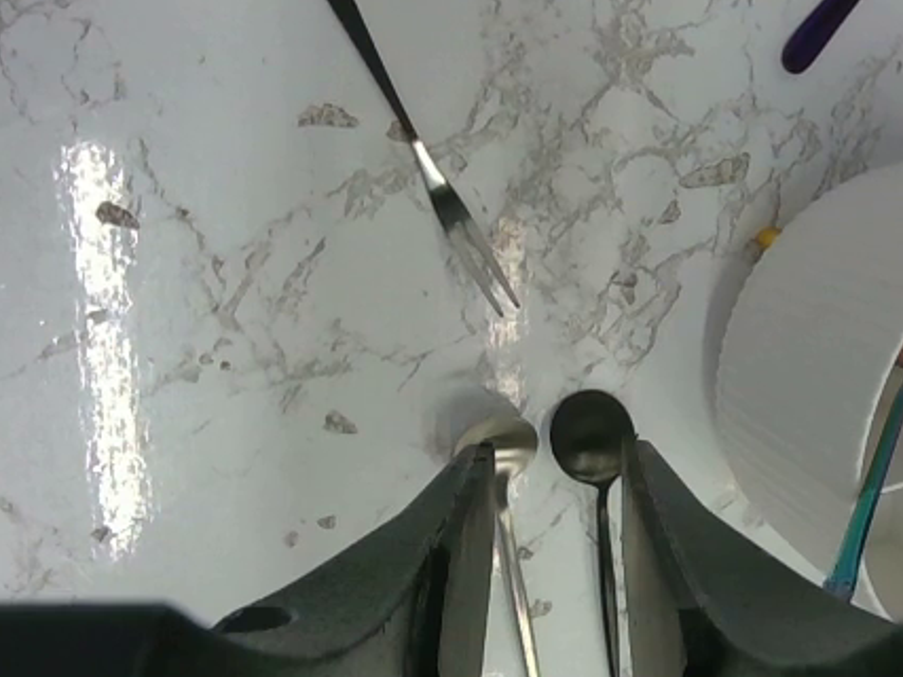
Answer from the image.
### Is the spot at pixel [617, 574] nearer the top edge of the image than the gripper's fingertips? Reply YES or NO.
NO

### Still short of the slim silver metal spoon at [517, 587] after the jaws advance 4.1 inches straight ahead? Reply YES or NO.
NO

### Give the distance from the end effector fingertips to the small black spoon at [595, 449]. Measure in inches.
5.3

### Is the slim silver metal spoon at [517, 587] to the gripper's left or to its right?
left

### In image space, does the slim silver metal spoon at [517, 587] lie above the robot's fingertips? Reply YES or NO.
NO

